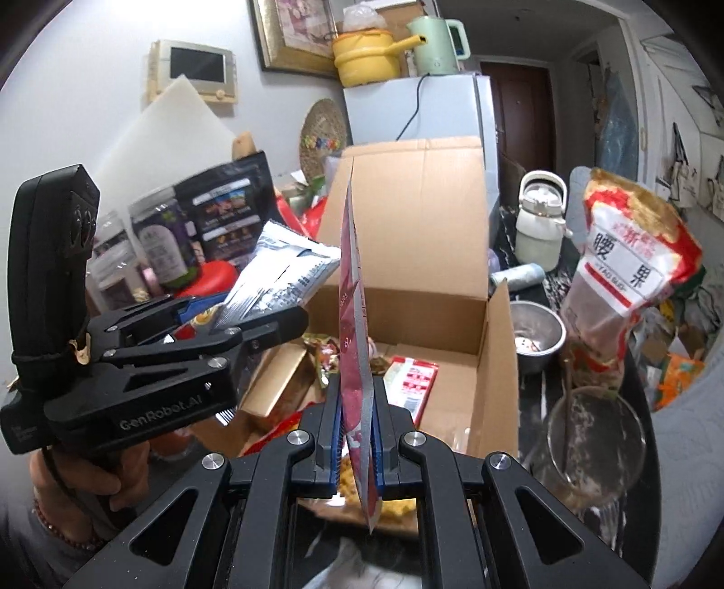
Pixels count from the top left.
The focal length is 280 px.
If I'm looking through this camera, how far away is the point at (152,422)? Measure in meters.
0.071 m
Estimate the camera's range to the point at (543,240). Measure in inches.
16.3 in
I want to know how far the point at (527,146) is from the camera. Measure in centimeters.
259.5 cm
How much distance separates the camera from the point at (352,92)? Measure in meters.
0.771 m
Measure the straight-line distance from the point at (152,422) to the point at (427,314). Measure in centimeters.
30.0 cm
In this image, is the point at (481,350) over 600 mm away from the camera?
no
